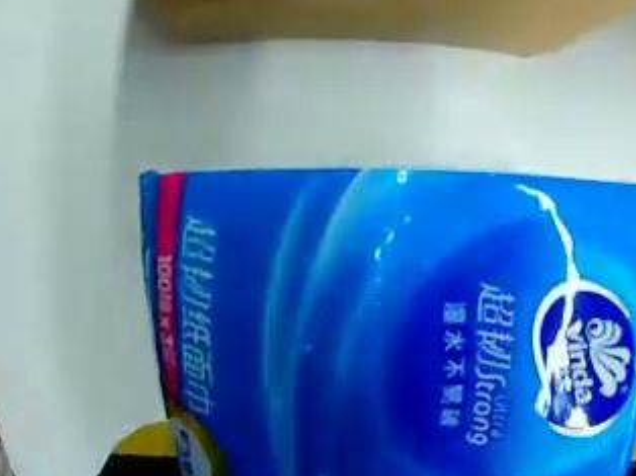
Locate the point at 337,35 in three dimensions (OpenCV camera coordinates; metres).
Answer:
(0.006, -0.083, 0.161)

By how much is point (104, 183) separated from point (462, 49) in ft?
0.566

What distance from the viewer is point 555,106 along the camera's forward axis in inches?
6.79

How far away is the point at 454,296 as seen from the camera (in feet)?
0.174

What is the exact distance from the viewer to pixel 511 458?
5.0 cm

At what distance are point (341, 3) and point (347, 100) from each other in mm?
50

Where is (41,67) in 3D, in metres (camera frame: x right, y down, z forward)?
(-0.144, -0.083, 0.171)

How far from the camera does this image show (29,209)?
0.588 feet

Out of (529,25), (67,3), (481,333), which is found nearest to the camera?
(481,333)

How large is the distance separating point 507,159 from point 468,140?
20 mm

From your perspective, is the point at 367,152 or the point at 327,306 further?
the point at 367,152

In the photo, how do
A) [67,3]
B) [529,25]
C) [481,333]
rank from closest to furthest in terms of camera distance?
[481,333] → [529,25] → [67,3]

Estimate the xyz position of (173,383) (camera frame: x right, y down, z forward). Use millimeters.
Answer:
(-24, 23, 63)

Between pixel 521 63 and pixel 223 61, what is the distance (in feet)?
0.443

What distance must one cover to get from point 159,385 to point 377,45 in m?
0.186

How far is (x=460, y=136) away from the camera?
0.175 meters

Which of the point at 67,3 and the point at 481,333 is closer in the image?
the point at 481,333

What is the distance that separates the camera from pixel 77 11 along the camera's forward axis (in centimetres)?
16.8

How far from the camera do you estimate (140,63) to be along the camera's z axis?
171mm

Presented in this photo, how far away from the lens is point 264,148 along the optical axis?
17.5 centimetres

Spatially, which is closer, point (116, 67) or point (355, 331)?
point (355, 331)

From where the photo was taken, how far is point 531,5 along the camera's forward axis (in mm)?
112

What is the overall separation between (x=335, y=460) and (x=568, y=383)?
35mm
